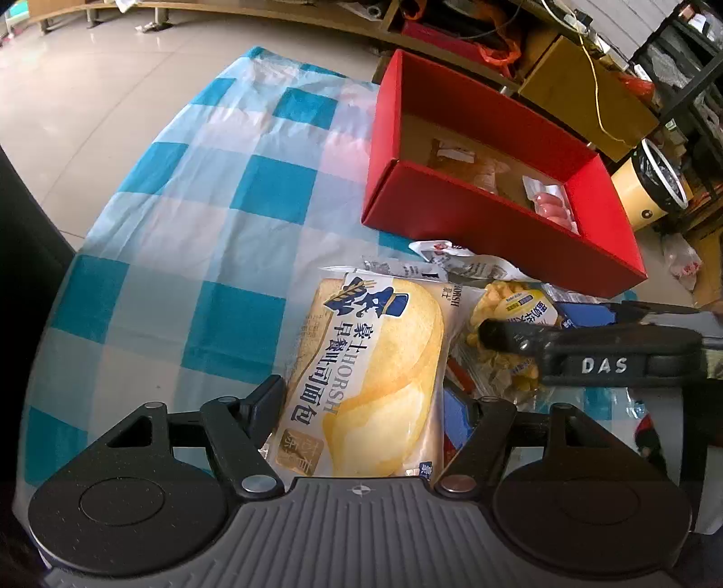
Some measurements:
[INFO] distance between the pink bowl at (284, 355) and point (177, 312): not in the image
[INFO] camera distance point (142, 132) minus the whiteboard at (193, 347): not in this picture
[INFO] the red box at (497, 226) camera depth: 8.8in
